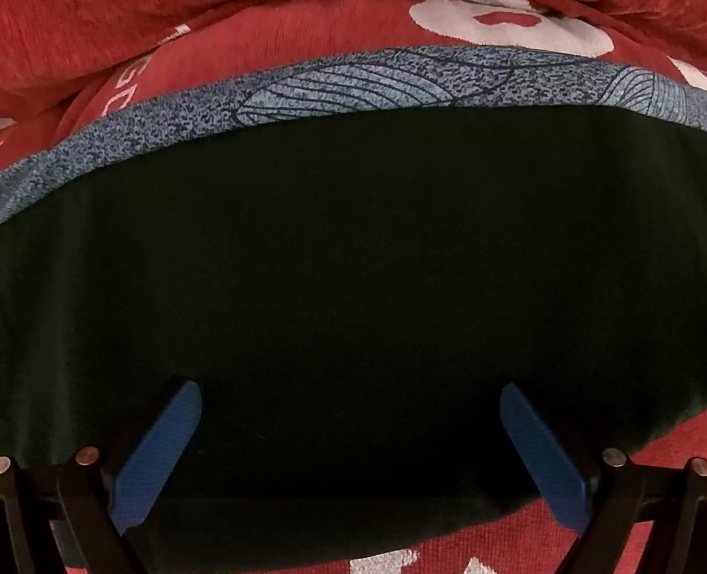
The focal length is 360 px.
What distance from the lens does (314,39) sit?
0.17 meters

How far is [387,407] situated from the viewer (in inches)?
4.50

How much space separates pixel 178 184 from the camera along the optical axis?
14.0 centimetres

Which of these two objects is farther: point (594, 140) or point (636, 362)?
point (594, 140)

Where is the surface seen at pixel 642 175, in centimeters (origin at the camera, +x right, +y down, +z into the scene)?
(14.3, -5.4, 12.9)

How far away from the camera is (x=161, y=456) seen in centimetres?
8.6

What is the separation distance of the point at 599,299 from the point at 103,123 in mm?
234

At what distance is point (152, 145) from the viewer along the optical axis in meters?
0.14

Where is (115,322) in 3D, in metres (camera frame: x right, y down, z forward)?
(-0.100, 0.016, 0.128)

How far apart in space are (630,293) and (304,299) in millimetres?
133

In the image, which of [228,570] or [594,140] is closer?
[228,570]

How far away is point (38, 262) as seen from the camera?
0.14m

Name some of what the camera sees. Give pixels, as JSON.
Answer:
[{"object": "blue-grey patterned band", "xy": [345, 82]}]

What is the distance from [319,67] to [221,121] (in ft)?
0.16

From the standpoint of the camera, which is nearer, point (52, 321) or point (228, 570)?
point (228, 570)

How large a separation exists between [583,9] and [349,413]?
278 mm

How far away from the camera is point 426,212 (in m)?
0.13

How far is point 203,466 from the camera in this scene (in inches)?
4.39
